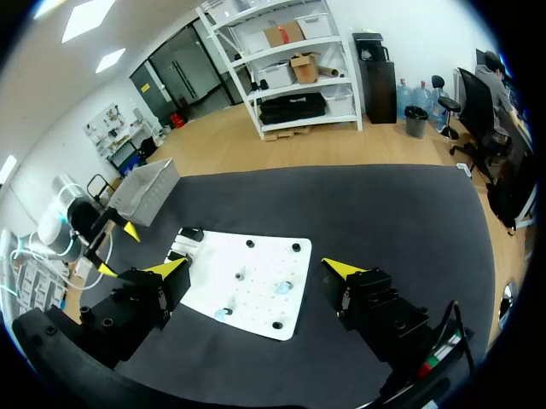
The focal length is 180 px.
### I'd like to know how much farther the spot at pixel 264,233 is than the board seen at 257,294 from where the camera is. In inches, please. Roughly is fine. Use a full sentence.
Taking the board seen at 257,294 as the reference, the spot at pixel 264,233 is farther away by 3 inches.

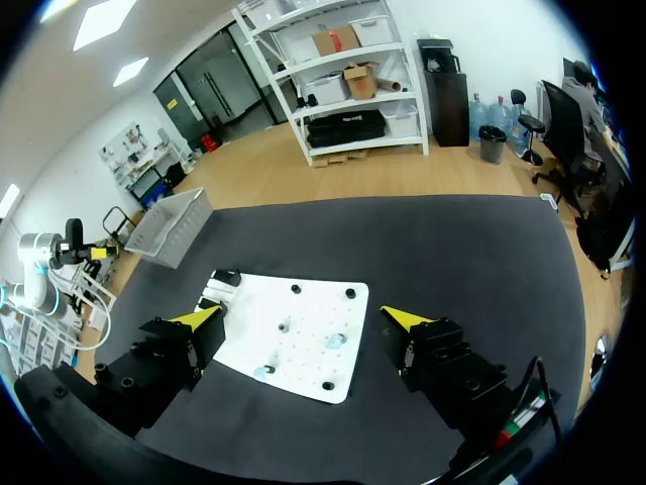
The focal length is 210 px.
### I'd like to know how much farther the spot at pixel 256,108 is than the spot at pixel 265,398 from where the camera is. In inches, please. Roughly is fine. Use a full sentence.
Taking the spot at pixel 265,398 as the reference, the spot at pixel 256,108 is farther away by 125 inches.

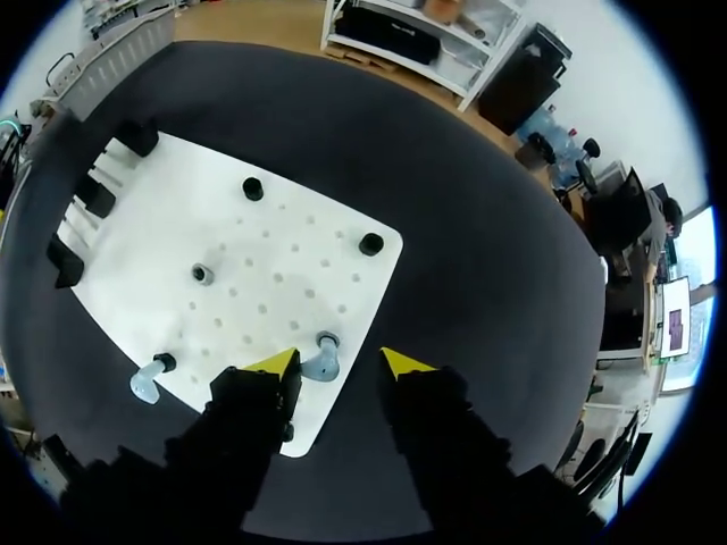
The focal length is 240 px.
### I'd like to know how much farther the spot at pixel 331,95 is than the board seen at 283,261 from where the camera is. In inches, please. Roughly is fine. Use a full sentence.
Taking the board seen at 283,261 as the reference, the spot at pixel 331,95 is farther away by 2 inches.

